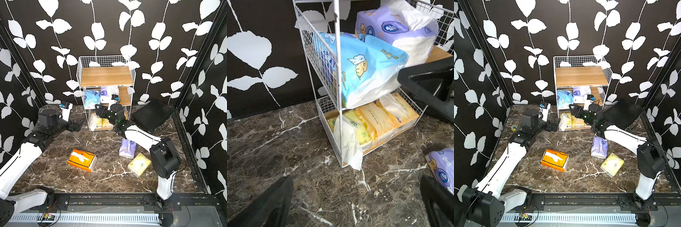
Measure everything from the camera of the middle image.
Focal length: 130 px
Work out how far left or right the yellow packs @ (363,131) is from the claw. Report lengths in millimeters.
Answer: Right 14 millimeters
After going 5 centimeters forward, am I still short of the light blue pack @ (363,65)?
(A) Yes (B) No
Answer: (A)
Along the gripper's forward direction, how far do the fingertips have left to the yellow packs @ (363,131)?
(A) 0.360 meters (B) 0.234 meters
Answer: (B)
